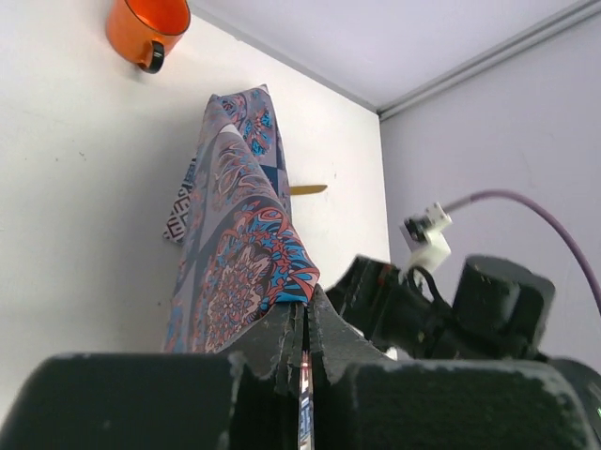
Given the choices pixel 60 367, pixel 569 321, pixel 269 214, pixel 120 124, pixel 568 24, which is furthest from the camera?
pixel 568 24

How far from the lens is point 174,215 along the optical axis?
19.88 inches

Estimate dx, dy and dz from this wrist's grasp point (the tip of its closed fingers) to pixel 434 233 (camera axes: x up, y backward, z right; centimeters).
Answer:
(1.3, -22.1, 13.4)

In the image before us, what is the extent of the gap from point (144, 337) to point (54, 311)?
10.3cm

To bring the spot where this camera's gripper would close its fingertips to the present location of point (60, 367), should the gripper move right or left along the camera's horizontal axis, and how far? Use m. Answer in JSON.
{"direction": "left", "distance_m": 0.022}

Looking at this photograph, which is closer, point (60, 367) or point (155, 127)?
point (60, 367)

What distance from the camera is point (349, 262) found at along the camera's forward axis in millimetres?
735

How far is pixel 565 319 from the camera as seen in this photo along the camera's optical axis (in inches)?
22.86

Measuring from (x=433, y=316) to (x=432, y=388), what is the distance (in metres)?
0.329

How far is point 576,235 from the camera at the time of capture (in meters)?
0.584

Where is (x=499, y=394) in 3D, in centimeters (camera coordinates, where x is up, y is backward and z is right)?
(-1.4, -3.0, 1.6)

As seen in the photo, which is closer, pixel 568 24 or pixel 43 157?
pixel 43 157

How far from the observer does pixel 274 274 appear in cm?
13.4

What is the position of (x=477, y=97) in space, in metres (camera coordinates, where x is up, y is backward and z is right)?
(0.261, -0.723, 0.350)

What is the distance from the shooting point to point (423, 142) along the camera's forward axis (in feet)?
2.638

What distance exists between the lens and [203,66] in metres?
0.586

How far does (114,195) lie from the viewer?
460mm

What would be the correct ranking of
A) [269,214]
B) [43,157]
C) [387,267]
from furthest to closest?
1. [43,157]
2. [387,267]
3. [269,214]

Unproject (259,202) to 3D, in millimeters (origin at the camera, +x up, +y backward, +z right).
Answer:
(13, -188, -21)

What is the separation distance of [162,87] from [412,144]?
0.536 m

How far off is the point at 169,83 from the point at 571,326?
0.722 metres

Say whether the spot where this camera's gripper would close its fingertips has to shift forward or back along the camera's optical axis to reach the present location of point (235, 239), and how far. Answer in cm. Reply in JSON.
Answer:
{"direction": "forward", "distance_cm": 3.3}

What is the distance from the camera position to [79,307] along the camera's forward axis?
413 mm

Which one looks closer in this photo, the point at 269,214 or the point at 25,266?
the point at 269,214

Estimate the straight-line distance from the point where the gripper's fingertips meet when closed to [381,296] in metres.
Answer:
0.235

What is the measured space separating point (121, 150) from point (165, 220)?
10.6 centimetres

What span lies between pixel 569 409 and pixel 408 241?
36.1 centimetres
